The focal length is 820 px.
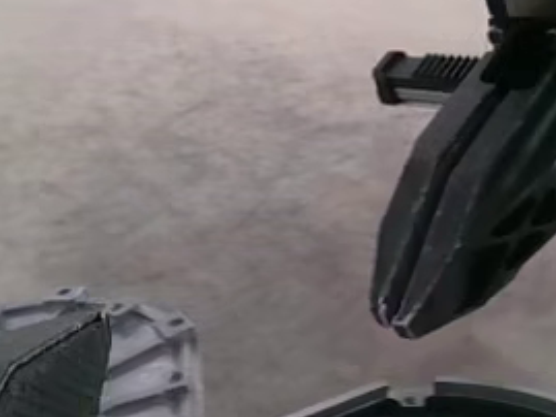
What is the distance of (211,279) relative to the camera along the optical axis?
0.219m

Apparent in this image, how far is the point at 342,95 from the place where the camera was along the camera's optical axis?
0.319 m

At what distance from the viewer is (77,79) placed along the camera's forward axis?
1.031 feet

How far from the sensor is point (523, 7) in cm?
17.9

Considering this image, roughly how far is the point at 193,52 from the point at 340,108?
0.234 feet

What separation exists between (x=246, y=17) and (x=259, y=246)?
0.176m

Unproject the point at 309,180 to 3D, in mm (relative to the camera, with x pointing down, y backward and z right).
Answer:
(-9, -265, 10)

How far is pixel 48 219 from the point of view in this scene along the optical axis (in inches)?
9.36

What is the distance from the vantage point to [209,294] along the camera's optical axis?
0.701 feet

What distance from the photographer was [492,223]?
0.506 feet

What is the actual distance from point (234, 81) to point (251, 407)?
175 millimetres

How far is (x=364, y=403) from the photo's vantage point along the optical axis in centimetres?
14.6

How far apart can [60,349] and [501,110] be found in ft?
0.363

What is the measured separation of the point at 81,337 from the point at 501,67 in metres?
0.118

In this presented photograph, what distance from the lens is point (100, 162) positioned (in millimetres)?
266

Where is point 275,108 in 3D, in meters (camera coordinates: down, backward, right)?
(-0.037, -0.306, -0.001)

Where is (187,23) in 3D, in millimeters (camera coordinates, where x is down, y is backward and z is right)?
(-82, -370, -40)
